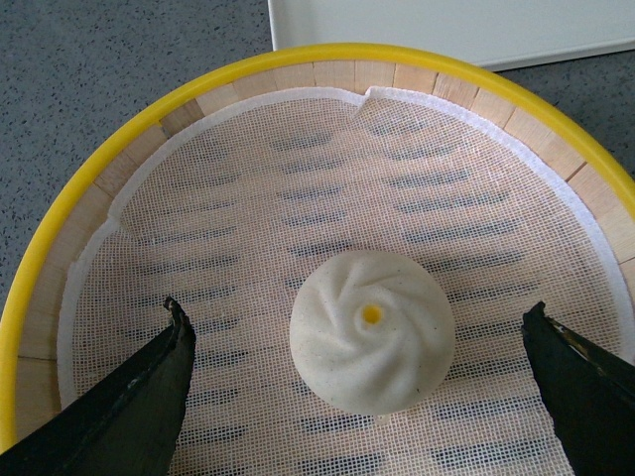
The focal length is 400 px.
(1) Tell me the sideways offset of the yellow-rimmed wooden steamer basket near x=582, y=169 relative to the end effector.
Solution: 8.9 centimetres to the right.
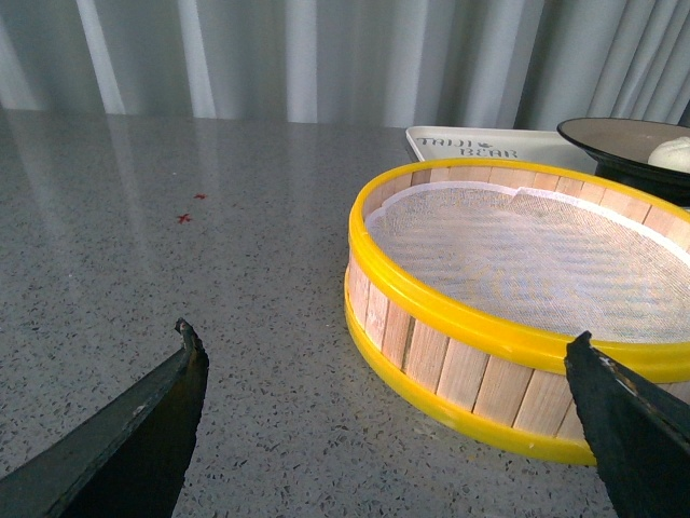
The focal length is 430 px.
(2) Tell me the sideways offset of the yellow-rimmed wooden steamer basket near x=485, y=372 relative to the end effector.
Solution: 5.2 centimetres to the right.
